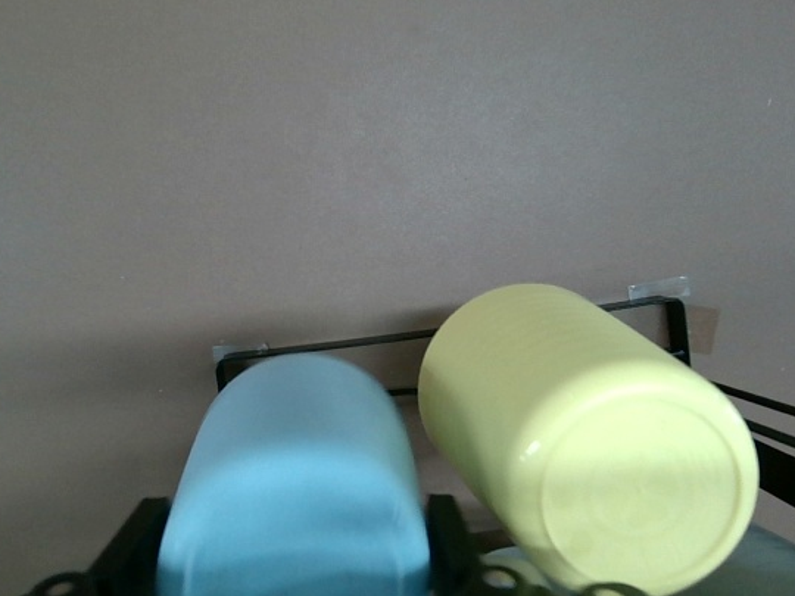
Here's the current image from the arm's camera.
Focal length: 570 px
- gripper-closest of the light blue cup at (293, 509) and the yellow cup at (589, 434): light blue cup
